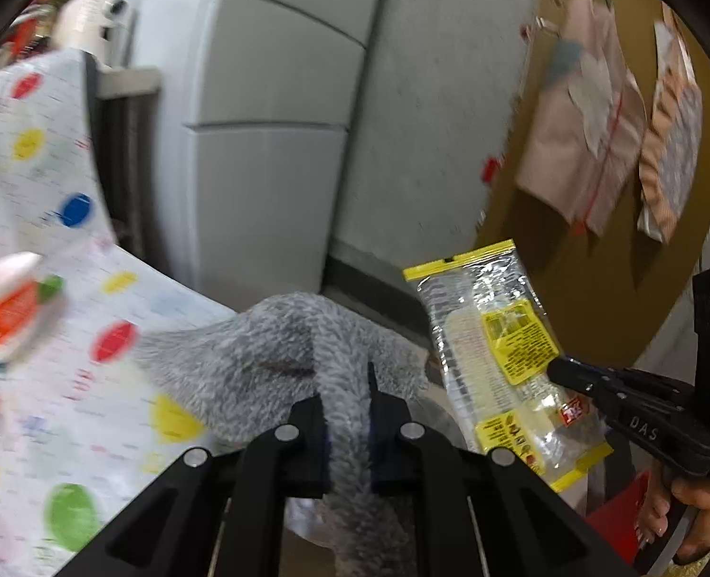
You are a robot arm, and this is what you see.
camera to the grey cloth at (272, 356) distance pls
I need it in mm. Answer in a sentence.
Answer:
The distance from the camera to the grey cloth at (272, 356) is 114 mm.
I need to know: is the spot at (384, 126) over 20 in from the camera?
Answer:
Yes
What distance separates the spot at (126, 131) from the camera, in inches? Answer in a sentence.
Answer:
Looking through the camera, the spot at (126, 131) is about 14.1 in away.
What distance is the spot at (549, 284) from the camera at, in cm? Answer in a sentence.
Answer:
The spot at (549, 284) lies at roughly 69.8 cm from the camera.
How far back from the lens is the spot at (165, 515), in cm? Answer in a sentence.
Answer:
The distance between the lens and the spot at (165, 515) is 4.2 cm.
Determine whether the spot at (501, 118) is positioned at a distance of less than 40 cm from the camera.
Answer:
No
